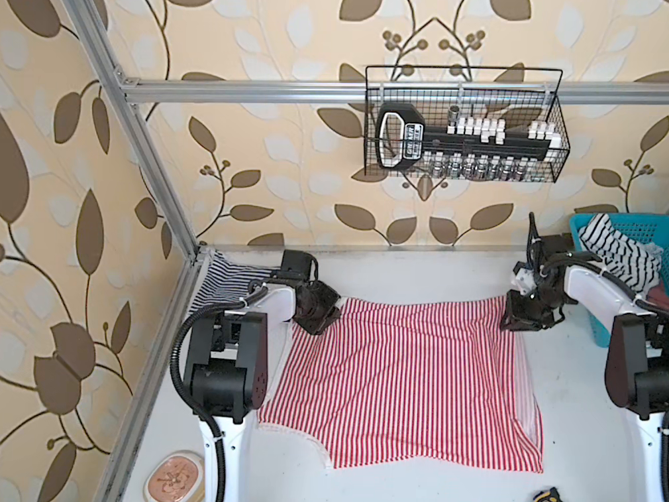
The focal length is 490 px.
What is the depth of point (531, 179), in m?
0.909
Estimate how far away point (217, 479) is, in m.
0.628
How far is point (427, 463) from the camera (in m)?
0.885
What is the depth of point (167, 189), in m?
1.108
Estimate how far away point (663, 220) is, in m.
1.161
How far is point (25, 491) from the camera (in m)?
0.725
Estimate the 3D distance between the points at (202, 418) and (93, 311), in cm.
40.5
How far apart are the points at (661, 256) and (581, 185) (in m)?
0.264
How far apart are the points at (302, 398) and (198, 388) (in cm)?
37.0
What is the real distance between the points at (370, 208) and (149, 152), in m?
0.492
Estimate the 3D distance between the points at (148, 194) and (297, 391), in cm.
55.8
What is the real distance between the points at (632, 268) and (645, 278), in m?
0.034
